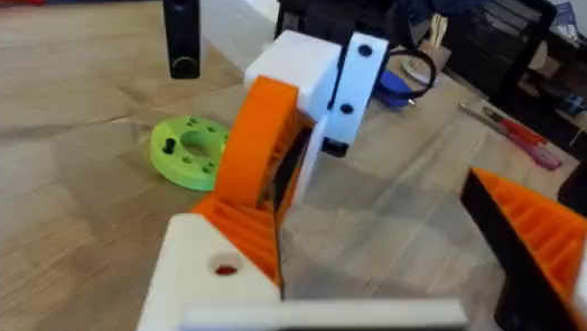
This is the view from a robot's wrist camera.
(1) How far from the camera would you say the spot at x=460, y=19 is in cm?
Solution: ~161.6 centimetres.
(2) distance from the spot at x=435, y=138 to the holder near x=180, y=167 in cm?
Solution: ~43.2 centimetres.
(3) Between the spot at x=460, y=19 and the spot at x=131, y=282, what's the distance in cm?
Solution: ~167.6 centimetres.
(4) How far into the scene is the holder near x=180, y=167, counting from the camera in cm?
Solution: ~34.8 centimetres.
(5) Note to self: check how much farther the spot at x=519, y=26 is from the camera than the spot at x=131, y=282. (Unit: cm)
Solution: ~121.1 centimetres.
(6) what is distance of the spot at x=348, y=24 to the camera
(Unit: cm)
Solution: ~20.5 centimetres.
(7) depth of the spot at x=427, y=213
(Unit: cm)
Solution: ~47.9 centimetres.
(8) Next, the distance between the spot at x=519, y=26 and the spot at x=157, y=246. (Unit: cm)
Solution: ~159.5 centimetres.
